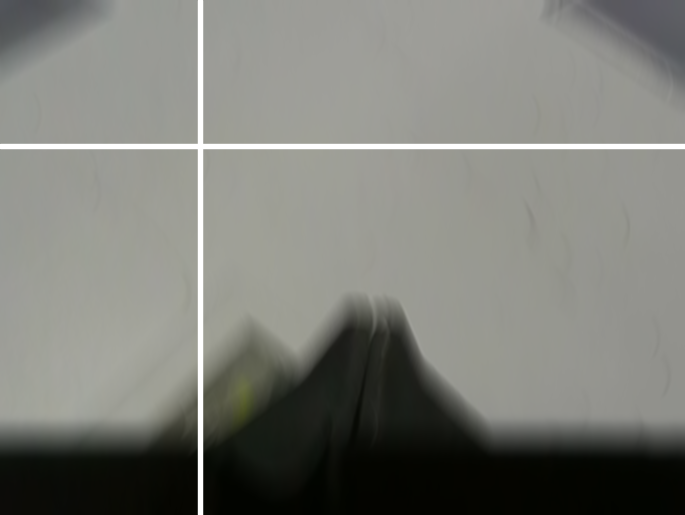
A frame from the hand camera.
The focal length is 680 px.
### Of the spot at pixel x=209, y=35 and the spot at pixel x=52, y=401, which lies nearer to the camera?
the spot at pixel x=52, y=401

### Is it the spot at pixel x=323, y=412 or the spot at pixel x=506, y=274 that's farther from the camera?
the spot at pixel x=506, y=274

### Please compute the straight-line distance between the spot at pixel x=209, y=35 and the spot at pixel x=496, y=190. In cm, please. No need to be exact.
20 centimetres

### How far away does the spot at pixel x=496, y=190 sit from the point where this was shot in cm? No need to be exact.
39 centimetres

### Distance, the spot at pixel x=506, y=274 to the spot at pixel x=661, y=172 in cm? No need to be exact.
13 centimetres

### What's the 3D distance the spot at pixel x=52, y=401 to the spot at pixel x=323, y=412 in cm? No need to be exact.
27 centimetres

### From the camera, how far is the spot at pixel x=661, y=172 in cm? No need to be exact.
41 centimetres

